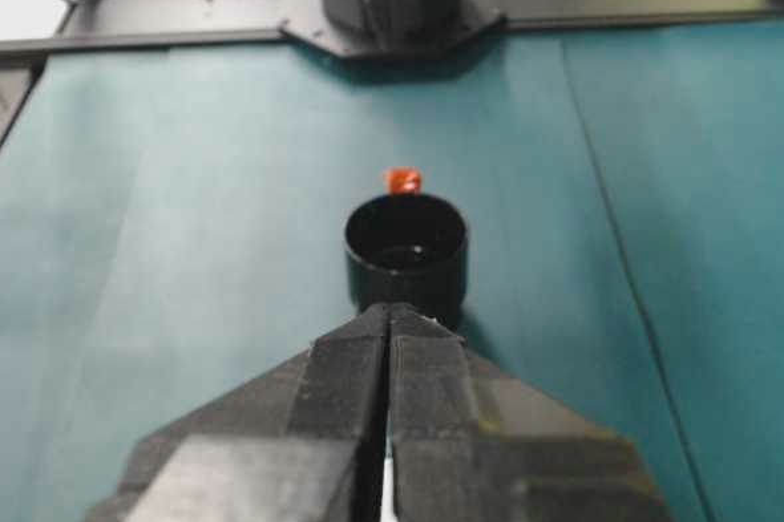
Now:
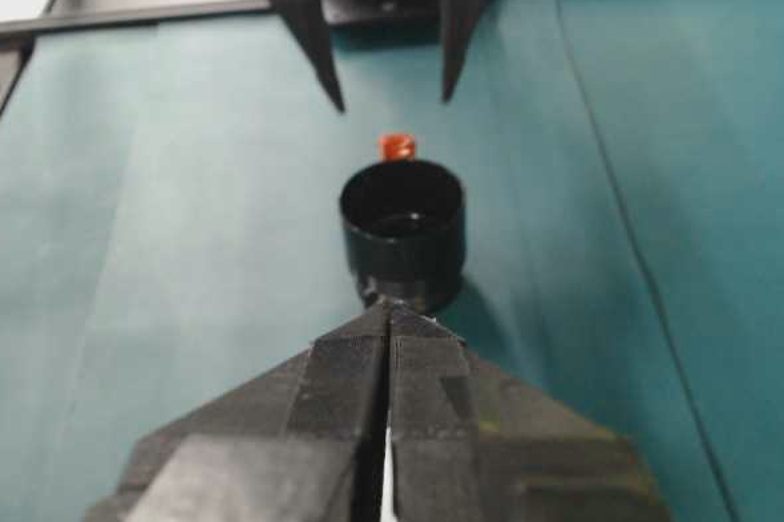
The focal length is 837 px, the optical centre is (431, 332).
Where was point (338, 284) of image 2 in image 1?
[338, 313]
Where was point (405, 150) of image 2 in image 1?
[411, 184]
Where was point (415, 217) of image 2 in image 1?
[417, 250]
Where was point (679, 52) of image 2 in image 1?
[681, 100]
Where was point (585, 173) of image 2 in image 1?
[586, 214]
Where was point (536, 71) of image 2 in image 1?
[540, 112]
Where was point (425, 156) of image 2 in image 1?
[430, 190]
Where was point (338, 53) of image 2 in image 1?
[347, 86]
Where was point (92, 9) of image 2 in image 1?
[104, 32]
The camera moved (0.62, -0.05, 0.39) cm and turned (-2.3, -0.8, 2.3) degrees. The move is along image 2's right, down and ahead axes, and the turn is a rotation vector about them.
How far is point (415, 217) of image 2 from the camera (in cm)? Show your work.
Same point in image 1: (417, 250)
Lens distortion: small
Without the rotation = (417, 250) rotated by (2.3, 0.8, -2.3) degrees = (425, 216)
Parallax in x = 425 - 415 = 10 px
Pixels from centre = 425 - 431 = -6 px
Depth = (focal length · move right - pixels from centre · move ahead) / parallax = (837 · 0.62 - (-6) · 0.39) / 10 = (518.94 - (-2.34)) / 10 = 521.28 / 10 = 52.1 cm
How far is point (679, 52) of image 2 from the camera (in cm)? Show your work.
Same point in image 1: (681, 100)
Lens distortion: small
Without the rotation = (681, 100) rotated by (2.3, 0.8, -2.3) degrees = (687, 52)
Parallax in x = 687 - 679 = 8 px, too small to triangulate
Depth ≈ 68.4 cm
